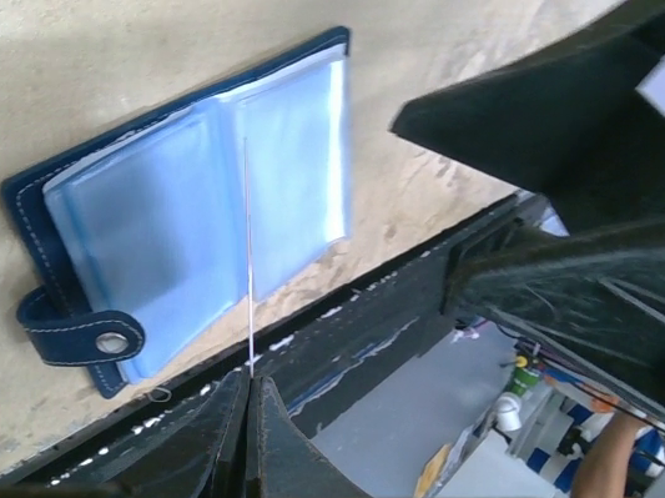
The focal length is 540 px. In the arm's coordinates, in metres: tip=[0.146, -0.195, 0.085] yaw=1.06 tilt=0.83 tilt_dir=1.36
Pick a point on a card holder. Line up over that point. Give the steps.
Card holder: at (125, 209)
Going straight down, the gripper lands at: (109, 280)
Gap right in the image ≈ 0.010 m
Gap up in the image ≈ 0.024 m
Image right, in the arm's axes = (cos(yaw), sin(yaw)) = (cos(1.06), sin(1.06)) = (0.489, 0.872)
Image up, in the arm's axes = (-sin(yaw), cos(yaw)) = (-0.872, 0.489)
Move = gap right × image right + gap up × image up = 0.010 × (0.489, 0.872) + 0.024 × (-0.872, 0.489) = (-0.016, 0.020) m
Goal = tip + move = (0.146, -0.195) + (-0.016, 0.020) = (0.130, -0.175) m
Length of the move = √((-0.016)² + 0.020²) = 0.026 m
Lined up before moving (within 0.02 m)? 0.026 ≥ 0.02, so no
